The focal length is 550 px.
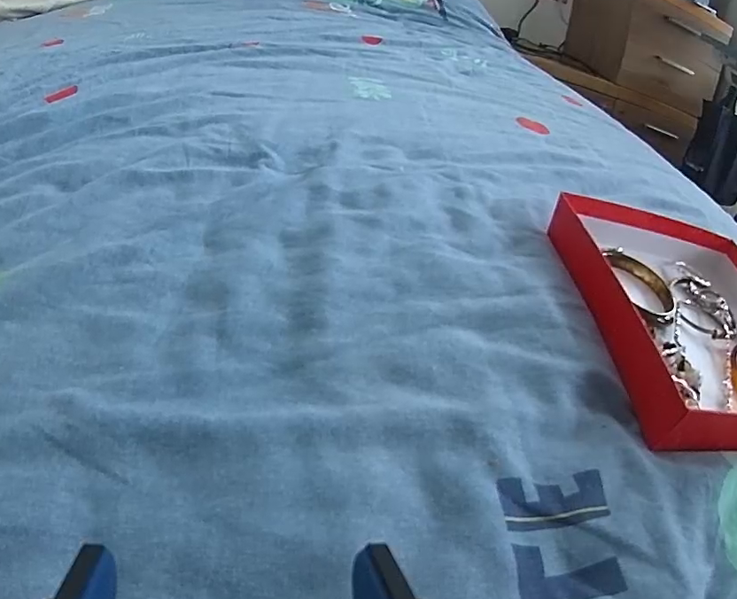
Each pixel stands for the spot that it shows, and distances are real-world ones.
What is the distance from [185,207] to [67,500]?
8.66 inches

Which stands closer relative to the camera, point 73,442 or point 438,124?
point 73,442

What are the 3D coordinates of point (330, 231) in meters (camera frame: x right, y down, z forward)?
(-0.023, -0.043, 0.346)

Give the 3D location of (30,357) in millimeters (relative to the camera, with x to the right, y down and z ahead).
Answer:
(-167, 24, 232)

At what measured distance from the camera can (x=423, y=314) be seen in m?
0.301

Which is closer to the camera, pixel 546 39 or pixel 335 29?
pixel 335 29

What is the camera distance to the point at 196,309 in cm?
27.7

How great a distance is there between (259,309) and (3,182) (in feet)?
0.834

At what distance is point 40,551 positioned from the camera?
0.160 m

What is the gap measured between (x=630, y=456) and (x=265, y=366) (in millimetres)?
194

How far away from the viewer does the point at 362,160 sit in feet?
1.437

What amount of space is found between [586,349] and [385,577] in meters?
0.250

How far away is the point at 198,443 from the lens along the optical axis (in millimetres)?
213

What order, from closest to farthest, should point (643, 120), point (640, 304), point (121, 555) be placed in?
point (121, 555), point (640, 304), point (643, 120)

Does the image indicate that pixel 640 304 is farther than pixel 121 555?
Yes

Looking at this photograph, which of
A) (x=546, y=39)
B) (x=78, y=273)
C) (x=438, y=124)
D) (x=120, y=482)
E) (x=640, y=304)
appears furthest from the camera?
(x=546, y=39)

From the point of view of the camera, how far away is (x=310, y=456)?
219 millimetres

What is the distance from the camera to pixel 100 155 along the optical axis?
0.394 meters

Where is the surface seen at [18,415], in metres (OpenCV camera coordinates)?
(-0.157, 0.048, 0.205)

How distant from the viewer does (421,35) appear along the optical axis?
1038 millimetres

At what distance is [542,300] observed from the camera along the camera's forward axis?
0.330 meters

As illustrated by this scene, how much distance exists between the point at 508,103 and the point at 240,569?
70.6cm

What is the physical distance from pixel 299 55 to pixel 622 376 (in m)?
0.615
